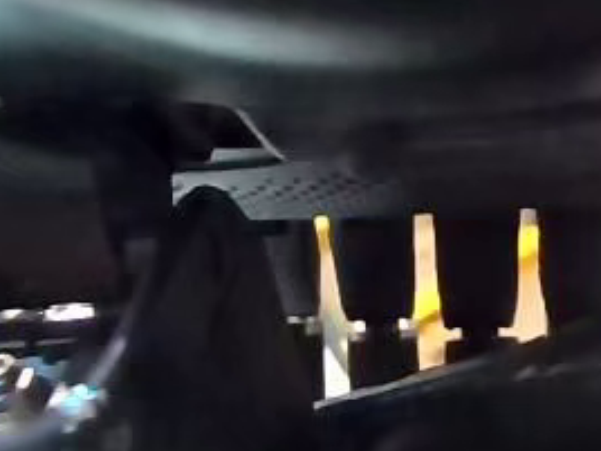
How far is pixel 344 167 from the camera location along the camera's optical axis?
0.07m

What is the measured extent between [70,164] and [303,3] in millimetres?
23

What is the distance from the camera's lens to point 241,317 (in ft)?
0.23

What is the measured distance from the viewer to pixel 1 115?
62 millimetres

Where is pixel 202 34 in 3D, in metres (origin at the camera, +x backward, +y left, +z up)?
(-0.052, 0.007, 0.014)

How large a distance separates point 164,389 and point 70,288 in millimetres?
12

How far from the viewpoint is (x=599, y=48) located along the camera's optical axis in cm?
5.1

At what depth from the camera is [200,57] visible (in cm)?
5.4

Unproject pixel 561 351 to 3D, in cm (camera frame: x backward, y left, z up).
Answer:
(-5.8, -2.4, -1.1)

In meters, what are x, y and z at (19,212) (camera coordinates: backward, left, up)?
(-0.060, 0.023, 0.001)

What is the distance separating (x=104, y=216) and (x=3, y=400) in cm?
1.7

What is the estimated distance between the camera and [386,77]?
54 mm

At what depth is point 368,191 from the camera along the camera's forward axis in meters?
0.09

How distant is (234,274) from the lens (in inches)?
2.75

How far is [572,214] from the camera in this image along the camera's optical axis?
4.36 inches

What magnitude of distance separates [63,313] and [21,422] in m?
0.01
